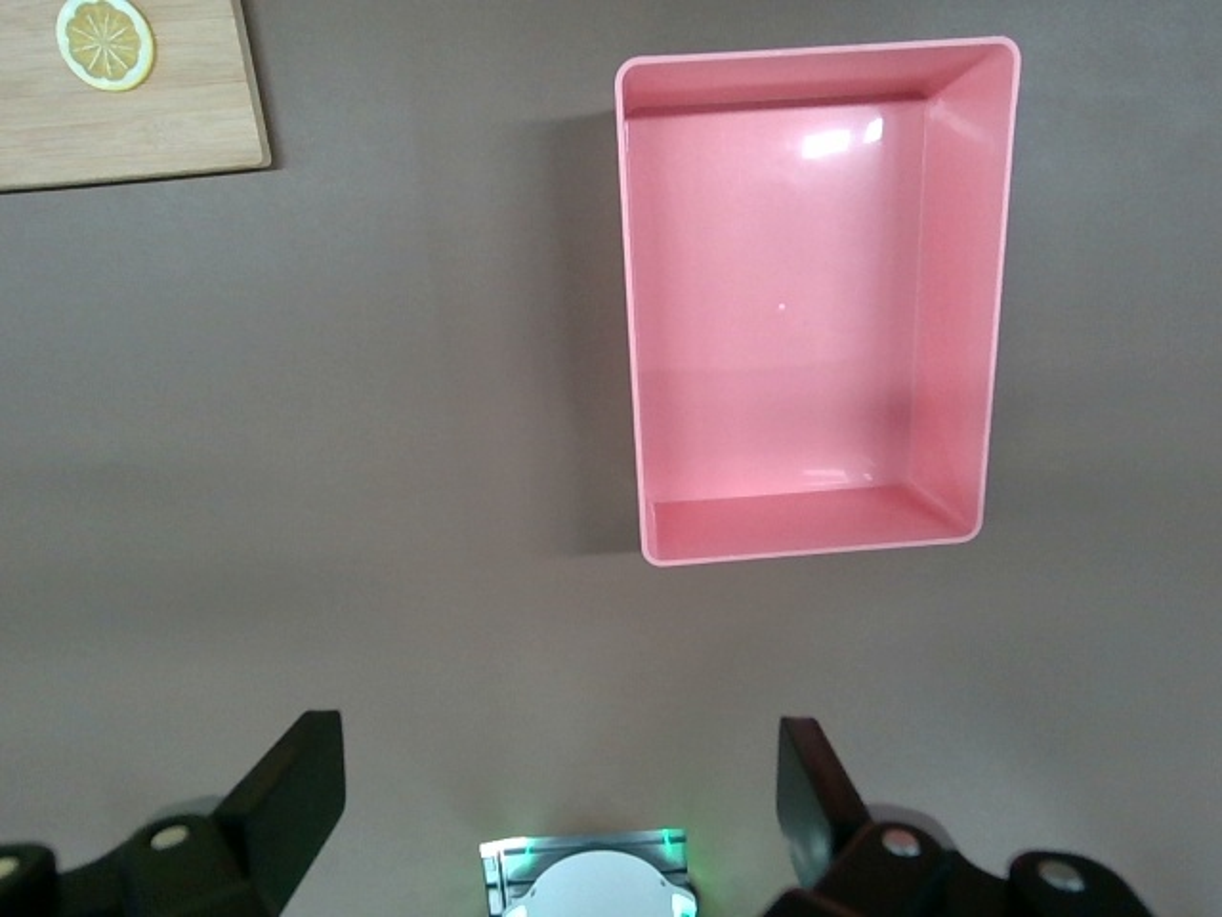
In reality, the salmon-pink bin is 25.5cm wide.
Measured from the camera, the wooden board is 50.1cm away.
